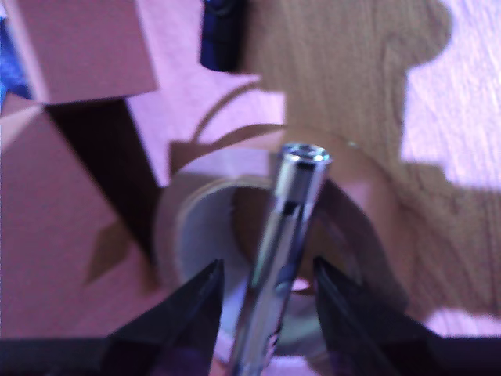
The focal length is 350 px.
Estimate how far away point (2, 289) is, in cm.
12.2
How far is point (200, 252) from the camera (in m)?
0.172
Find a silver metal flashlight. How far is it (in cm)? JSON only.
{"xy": [284, 234], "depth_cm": 11.4}
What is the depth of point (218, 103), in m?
0.184
